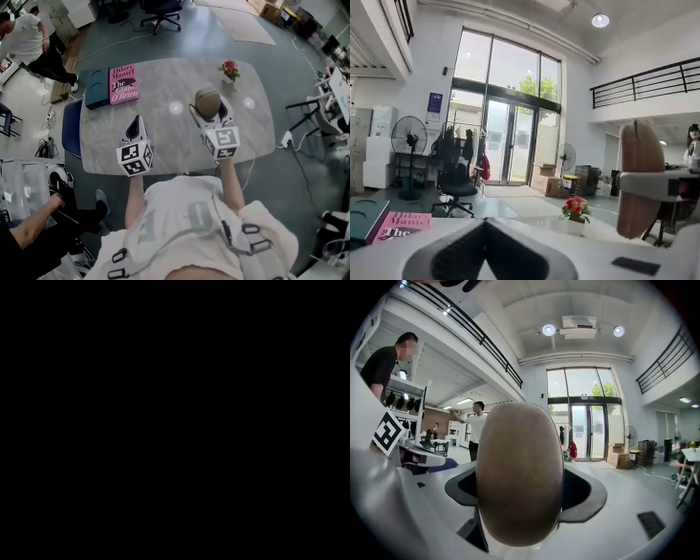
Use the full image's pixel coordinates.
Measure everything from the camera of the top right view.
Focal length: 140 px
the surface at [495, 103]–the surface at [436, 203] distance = 9.7 feet.
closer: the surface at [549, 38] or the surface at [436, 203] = The surface at [436, 203].
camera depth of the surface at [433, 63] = 9.0 feet.
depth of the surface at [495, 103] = 12.7 feet.
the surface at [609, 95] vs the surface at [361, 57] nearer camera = The surface at [361, 57].
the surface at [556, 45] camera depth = 15.5 feet.
